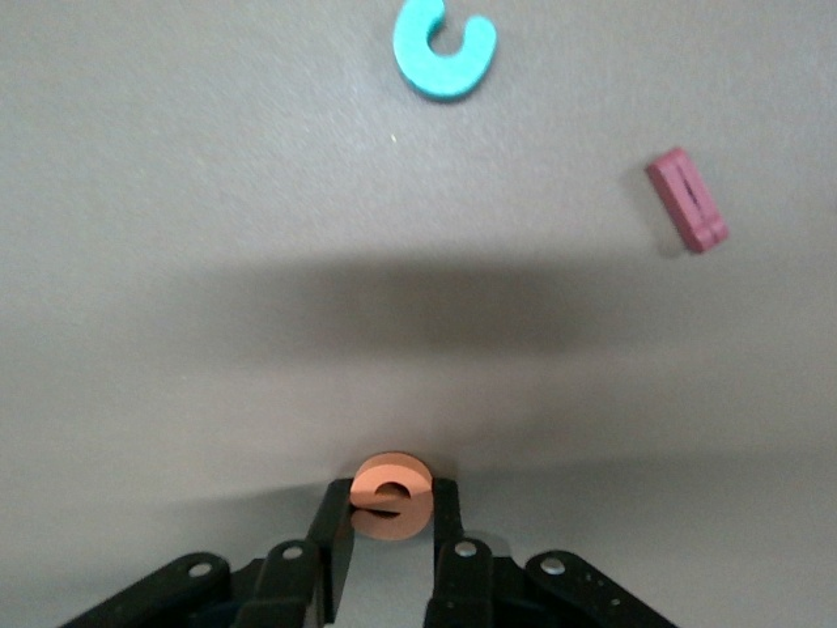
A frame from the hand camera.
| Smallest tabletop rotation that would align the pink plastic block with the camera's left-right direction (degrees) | 56 deg |
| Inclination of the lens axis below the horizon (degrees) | 79 deg |
